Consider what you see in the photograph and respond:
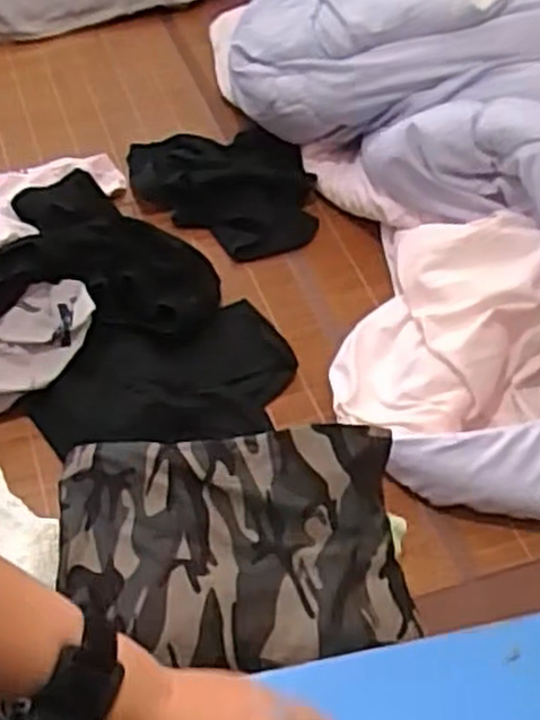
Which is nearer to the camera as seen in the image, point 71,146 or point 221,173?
point 221,173

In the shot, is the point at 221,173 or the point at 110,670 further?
the point at 221,173

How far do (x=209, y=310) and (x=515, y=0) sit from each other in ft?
1.991

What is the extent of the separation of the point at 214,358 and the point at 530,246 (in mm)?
440

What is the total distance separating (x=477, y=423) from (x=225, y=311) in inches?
16.09

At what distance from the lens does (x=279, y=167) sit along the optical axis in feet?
4.930

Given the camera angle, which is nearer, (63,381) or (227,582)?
(227,582)

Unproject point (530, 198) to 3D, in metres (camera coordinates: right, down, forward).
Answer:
(0.330, -0.204, 1.172)

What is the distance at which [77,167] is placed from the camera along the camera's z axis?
58.38 inches

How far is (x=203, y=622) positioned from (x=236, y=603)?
0.123 ft

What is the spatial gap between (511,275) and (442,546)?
353mm

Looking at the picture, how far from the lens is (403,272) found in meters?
1.207

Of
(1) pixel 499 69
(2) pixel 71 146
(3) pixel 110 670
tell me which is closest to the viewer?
(3) pixel 110 670

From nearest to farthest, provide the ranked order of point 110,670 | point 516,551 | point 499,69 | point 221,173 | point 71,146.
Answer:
point 110,670 < point 516,551 < point 499,69 < point 221,173 < point 71,146

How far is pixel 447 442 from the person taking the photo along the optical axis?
1047mm

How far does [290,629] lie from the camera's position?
76.1 centimetres

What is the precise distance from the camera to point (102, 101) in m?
1.776

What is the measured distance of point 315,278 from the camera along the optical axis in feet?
4.535

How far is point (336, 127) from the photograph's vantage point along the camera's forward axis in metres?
1.425

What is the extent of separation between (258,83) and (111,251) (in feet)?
1.262

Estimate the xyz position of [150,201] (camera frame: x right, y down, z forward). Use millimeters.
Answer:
(-209, -269, 1467)

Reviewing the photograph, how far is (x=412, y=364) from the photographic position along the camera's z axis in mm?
1126

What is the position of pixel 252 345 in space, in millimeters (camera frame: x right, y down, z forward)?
(-30, -20, 1255)
